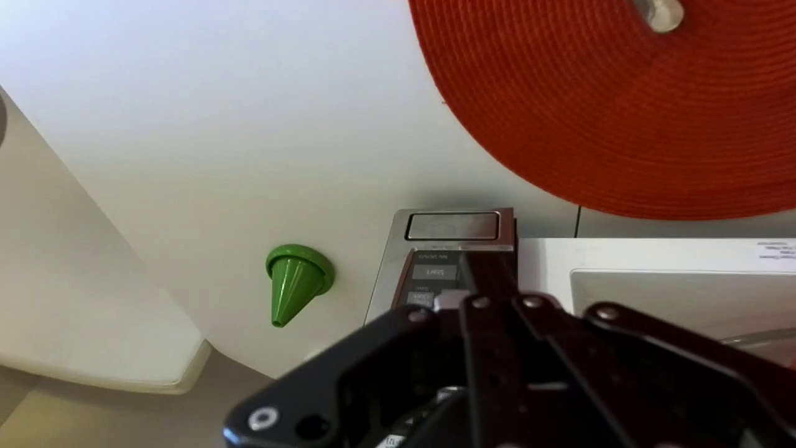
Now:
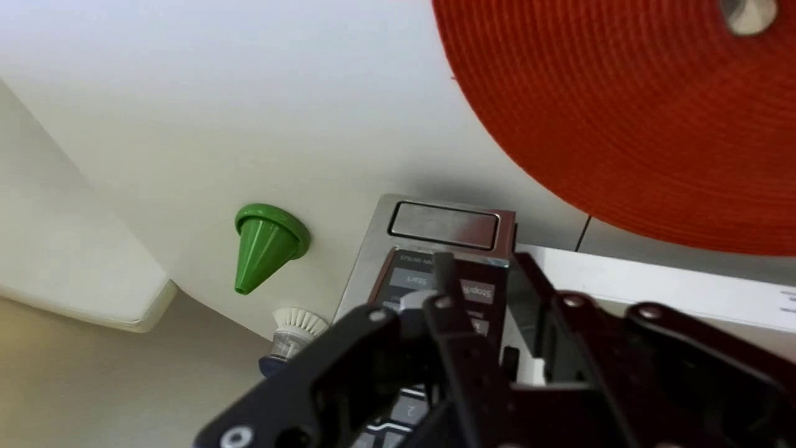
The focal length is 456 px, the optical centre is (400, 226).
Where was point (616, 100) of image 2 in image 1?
[578, 99]
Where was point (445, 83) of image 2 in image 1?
[437, 107]
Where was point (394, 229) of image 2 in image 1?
[410, 235]
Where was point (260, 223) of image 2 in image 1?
[288, 261]
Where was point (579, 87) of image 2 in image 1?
[546, 93]
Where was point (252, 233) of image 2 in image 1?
[282, 271]
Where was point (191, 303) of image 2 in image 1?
[223, 365]
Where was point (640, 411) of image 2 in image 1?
on the gripper
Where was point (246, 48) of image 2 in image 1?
[271, 104]
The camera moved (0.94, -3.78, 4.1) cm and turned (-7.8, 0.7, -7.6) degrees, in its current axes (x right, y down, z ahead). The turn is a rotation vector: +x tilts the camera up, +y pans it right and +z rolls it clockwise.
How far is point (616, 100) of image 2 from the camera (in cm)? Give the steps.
In image 1: (578, 99)
Lens distortion: small
With the camera's turn undone = (578, 99) rotated by (7.8, -0.7, 7.6) degrees = (600, 56)
Parallax in y = 56 - 100 = -44 px
Pixels from centre = 56 - 226 = -170 px
Depth = (focal length * move down - pixels from centre * move ahead) / parallax = (456 * (-3.78) - (-170) * 4.1) / (-44) = (-1723.68 - (-697)) / (-44) = -1026.68 / (-44) = 23.3 cm
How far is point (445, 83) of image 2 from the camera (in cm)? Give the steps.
In image 1: (437, 107)
Lens distortion: small
With the camera's turn undone = (437, 107) rotated by (7.8, -0.7, 7.6) degrees = (453, 44)
Parallax in y = 44 - 83 = -39 px
Pixels from centre = 44 - 226 = -182 px
Depth = (focal length * move down - pixels from centre * move ahead) / parallax = (456 * (-3.78) - (-182) * 4.1) / (-39) = (-1723.68 - (-746.2)) / (-39) = -977.48 / (-39) = 25.1 cm
